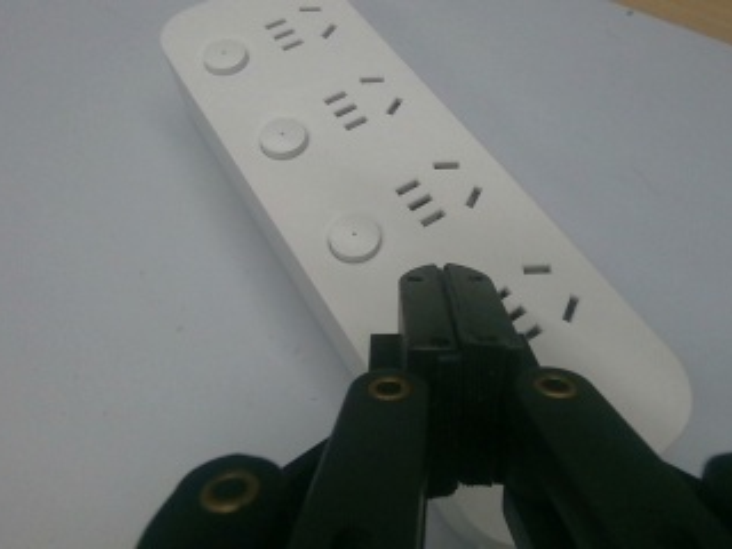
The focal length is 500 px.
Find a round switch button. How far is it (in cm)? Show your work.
Pixel: (355, 236)
Edges: (328, 239), (380, 239)
Size in the image = 380 − 328 = 52 px
Physical size ≈ 1.4 cm
Depth = focal length × physical size / size in the image = 500 × 1.4 / 52 = 13.5 cm
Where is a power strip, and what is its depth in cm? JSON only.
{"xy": [380, 195], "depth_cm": 14.4}
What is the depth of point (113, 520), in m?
0.134
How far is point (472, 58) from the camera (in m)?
0.215
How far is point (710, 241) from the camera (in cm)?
17.7
